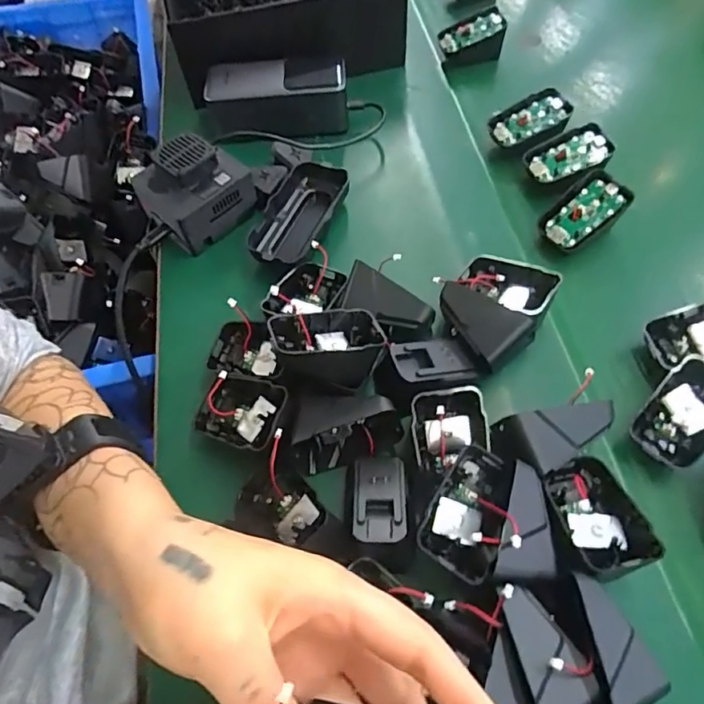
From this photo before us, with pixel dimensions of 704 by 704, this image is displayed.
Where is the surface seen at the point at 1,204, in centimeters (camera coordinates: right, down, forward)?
(-31.5, -13.3, 47.9)

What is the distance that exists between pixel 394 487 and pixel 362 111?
0.369m

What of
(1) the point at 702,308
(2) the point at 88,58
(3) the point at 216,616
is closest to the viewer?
(3) the point at 216,616

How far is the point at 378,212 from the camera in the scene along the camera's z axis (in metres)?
0.499

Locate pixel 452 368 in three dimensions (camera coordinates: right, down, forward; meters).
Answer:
(0.067, 0.011, 0.357)

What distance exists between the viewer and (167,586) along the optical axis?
190mm

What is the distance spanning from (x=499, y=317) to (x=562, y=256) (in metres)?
0.127

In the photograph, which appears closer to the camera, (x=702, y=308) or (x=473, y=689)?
(x=473, y=689)

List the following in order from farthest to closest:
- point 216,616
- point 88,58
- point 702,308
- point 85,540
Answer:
point 88,58 > point 702,308 > point 85,540 > point 216,616

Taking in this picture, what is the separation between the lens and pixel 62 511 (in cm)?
25.7

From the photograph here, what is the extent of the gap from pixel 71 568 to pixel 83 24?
791 millimetres

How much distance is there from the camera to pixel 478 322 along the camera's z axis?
36.1 centimetres

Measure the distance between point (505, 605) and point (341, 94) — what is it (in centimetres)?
43.4

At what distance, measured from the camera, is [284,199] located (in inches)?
18.52

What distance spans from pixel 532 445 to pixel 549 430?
14 millimetres

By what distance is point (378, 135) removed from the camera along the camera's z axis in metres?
0.513

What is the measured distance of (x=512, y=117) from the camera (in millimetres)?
502

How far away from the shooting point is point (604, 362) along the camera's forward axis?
407mm

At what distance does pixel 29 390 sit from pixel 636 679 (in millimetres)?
355

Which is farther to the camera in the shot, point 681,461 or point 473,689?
point 681,461

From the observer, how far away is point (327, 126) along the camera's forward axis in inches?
20.43

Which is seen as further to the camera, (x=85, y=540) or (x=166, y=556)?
(x=85, y=540)

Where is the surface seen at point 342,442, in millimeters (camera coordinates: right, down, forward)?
(-6, 60, 353)
